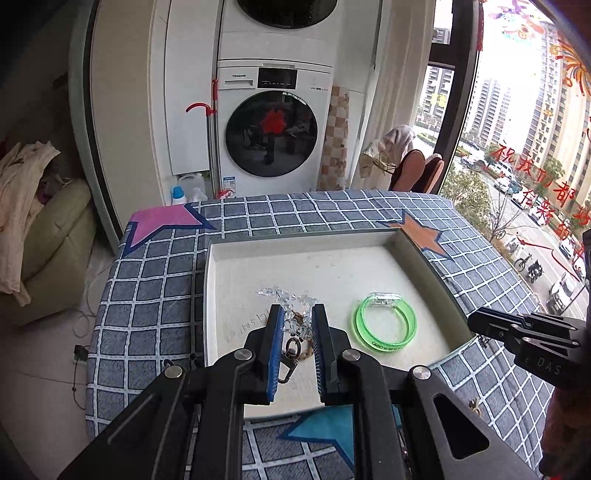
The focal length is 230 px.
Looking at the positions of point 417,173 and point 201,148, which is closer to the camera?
point 417,173

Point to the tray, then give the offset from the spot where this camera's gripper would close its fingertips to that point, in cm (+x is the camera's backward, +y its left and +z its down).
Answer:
[207, 295], offset (-9.6, 9.6, 1.1)

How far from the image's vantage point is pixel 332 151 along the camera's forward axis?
1.318 metres

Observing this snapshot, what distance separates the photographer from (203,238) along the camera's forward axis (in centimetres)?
33.2

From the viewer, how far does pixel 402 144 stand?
2.875 feet

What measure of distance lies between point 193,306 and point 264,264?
108mm

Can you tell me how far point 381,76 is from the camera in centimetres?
89.2

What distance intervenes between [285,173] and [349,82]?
2.402 ft

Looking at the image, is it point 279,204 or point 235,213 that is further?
point 279,204

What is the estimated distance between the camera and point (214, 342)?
0.206 metres

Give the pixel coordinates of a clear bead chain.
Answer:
(286, 297)

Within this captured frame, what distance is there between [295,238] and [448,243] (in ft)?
1.067

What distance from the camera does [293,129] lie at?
1.098m

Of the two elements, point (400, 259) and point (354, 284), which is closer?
point (354, 284)

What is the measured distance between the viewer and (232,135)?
3.356 ft

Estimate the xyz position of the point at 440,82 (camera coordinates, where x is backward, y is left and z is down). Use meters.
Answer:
(-0.832, -0.815, -0.969)

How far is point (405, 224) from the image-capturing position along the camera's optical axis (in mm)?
420

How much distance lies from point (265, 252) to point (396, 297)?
181mm

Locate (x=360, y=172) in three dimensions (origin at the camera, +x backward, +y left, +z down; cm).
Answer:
(-106.3, -31.4, -40.3)
